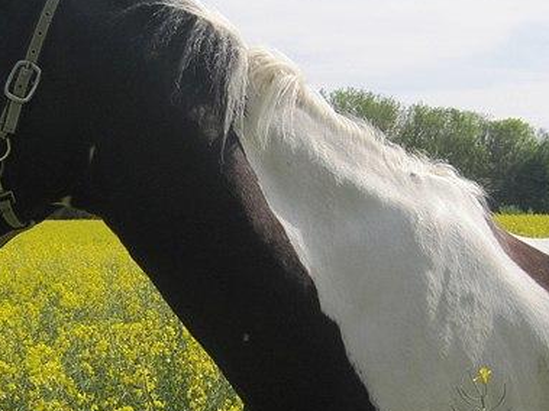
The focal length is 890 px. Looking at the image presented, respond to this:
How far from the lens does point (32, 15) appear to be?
2.27m

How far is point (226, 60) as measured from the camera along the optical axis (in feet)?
7.27

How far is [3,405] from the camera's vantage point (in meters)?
5.10

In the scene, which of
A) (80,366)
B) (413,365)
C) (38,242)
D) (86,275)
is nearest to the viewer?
(413,365)

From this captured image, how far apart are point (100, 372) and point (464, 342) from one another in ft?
13.6

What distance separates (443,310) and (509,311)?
23 cm

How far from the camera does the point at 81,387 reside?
4909 mm

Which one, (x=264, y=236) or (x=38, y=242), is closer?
(x=264, y=236)

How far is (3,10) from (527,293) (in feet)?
5.16

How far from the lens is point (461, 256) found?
2.30m

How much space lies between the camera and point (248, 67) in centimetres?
224

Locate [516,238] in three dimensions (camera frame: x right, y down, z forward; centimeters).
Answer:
(77, 10, 284)

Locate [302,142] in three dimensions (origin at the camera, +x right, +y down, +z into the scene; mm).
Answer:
(70, -160, 2264)

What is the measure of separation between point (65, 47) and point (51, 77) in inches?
3.4

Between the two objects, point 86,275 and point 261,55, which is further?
point 86,275

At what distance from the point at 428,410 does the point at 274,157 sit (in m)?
0.72

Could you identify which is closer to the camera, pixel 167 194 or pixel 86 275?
pixel 167 194

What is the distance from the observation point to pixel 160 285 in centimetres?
229

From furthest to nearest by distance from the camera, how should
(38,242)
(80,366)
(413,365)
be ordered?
(38,242), (80,366), (413,365)

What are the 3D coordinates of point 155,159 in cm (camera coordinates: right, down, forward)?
(-29, -11, 219)

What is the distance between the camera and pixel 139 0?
230 centimetres

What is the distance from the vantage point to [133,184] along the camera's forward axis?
222 centimetres

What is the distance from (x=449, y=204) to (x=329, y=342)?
1.89ft
